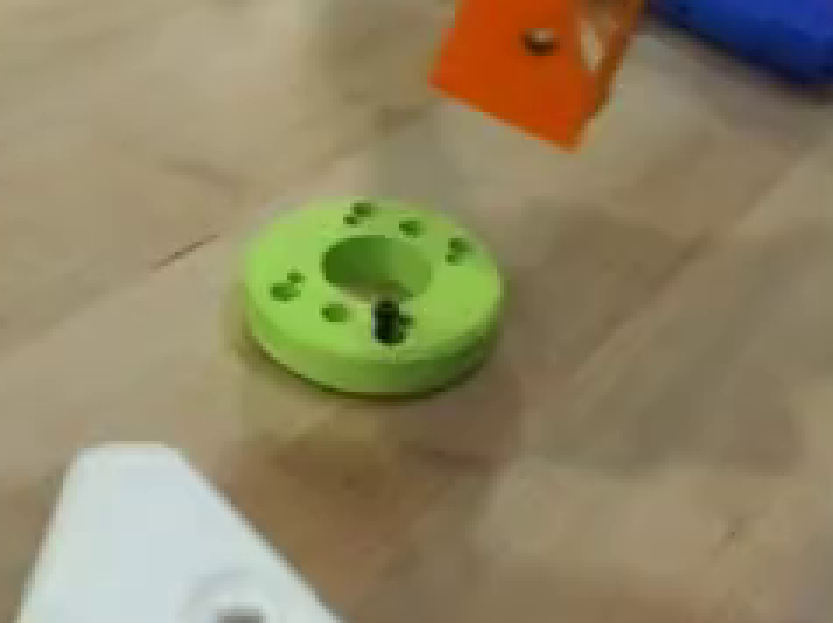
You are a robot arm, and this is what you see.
Before the grasp: does the green disc fit within a 4 cm grip aperture? Reply YES or NO.
Answer: NO
When you look at this picture and think about how far things are from the camera, which would you say is nearer, the green disc or the screwdriver seen at (747, 5)?
Answer: the green disc
